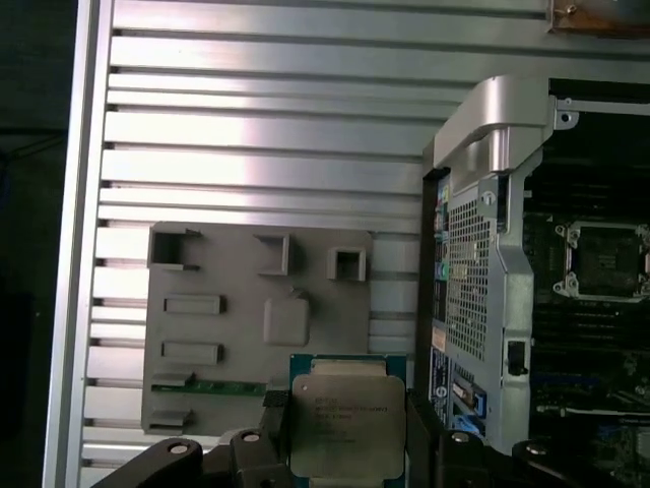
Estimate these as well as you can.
- the grey tray at (229, 326) distance to camera: 40 centimetres
- far object the spot at pixel (216, 195) vs the cpu at (346, 425): the spot at pixel (216, 195)
- dist the cpu at (346, 425) to the grey tray at (229, 326): 27 centimetres
